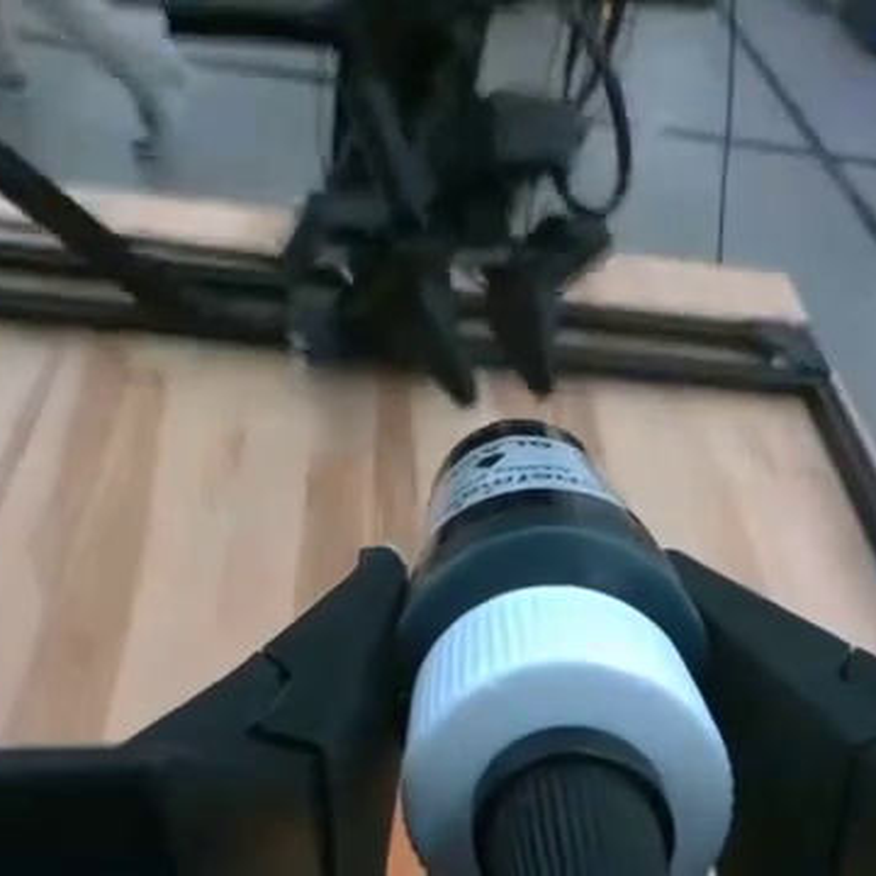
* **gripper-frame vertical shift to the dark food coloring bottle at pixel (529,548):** Up: 0.017 m.
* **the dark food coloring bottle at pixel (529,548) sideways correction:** Left: 0.003 m.
